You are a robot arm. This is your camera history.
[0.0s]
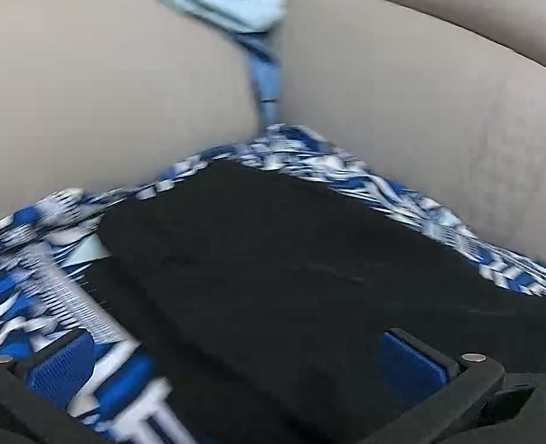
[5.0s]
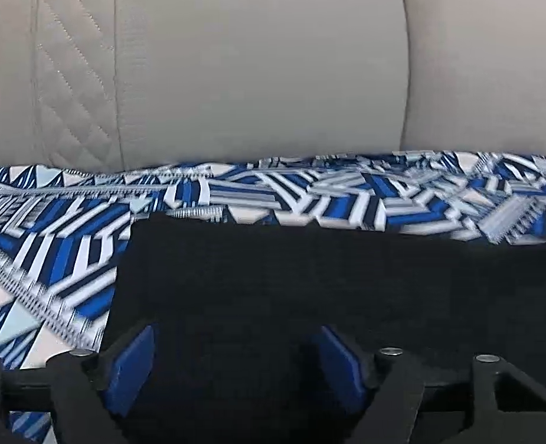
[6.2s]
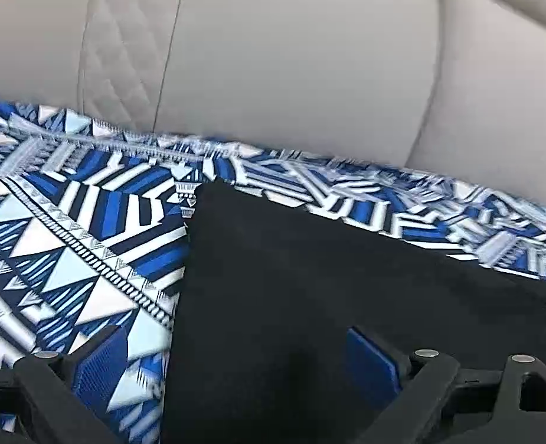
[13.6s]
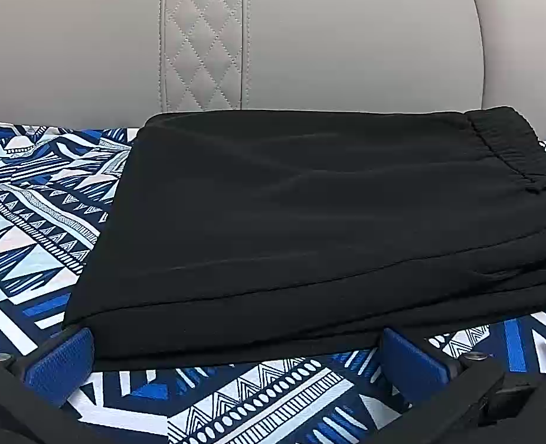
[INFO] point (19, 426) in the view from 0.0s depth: 0.065 m
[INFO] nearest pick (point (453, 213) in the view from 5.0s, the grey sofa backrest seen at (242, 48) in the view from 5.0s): point (453, 213) in the view from 5.0s
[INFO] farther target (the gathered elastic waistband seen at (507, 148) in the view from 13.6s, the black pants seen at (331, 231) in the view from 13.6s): the gathered elastic waistband
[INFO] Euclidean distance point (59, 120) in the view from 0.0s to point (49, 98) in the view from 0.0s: 0.018 m
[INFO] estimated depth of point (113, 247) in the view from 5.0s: 0.272 m
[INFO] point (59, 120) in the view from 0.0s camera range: 0.281 m
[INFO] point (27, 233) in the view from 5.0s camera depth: 0.289 m
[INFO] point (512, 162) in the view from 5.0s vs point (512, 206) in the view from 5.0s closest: point (512, 206) in the view from 5.0s
